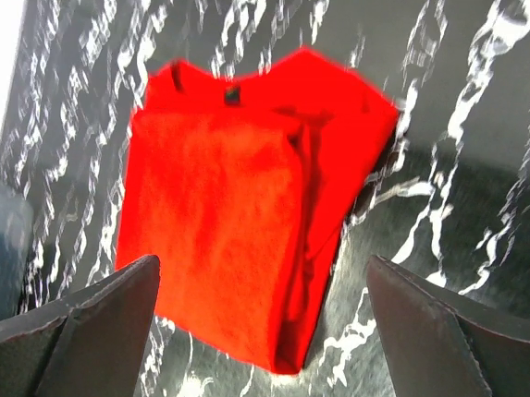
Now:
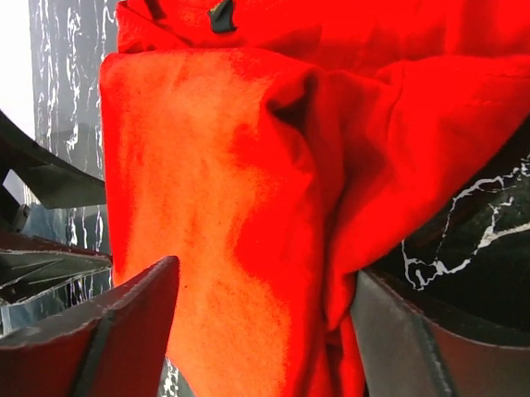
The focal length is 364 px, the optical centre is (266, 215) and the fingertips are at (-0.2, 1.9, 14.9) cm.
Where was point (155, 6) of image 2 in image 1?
[180, 85]
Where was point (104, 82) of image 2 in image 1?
[138, 126]
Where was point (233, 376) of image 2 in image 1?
[238, 300]
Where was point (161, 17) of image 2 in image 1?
[183, 92]
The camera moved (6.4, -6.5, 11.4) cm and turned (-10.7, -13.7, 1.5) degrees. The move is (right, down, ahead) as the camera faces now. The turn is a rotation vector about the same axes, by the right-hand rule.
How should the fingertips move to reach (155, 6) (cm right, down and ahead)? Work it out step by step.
Match in image 1: (180, 85)
Lens distortion: small
Without the rotation = (180, 85) rotated by (10.7, 13.7, -1.5) degrees = (261, 8)
Parallax in x = 261 − 155 = 106 px
Pixels from centre = 261 − 266 = -5 px
Depth = (focal length × move right − pixels from centre × move ahead) / parallax = (364 × 6.4 − (-5) × 11.4) / 106 = (2329.6 − (-57)) / 106 = 2386.6 / 106 = 22.5 cm
Right of the camera ≈ -6.9 cm
Down from the camera ≈ -13.2 cm
From the fingertips = (right, down, depth) − fingertips = (-6.9, -13.2, 22.5) − (-0.2, 1.9, 14.9) = (-6.7, -15.1, 7.6) cm
Between the fingers? no
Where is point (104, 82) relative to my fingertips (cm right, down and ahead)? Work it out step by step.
Match in image 1: (138, 126)
Lens distortion: small
Without the rotation = (138, 126) rotated by (10.7, 13.7, -1.5) degrees = (222, 59)
Parallax in x = 222 − 104 = 118 px
Pixels from centre = 222 − 266 = -44 px
Depth = (focal length × move right − pixels from centre × move ahead) / parallax = (364 × 6.4 − (-44) × 11.4) / 118 = (2329.6 − (-501.6)) / 118 = 2831.2 / 118 = 24.0 cm
Right of the camera ≈ -10.8 cm
Down from the camera ≈ -8.9 cm
From the fingertips = (right, down, depth) − fingertips = (-10.8, -8.9, 24.0) − (-0.2, 1.9, 14.9) = (-10.6, -10.8, 9.1) cm
Between the fingers? no
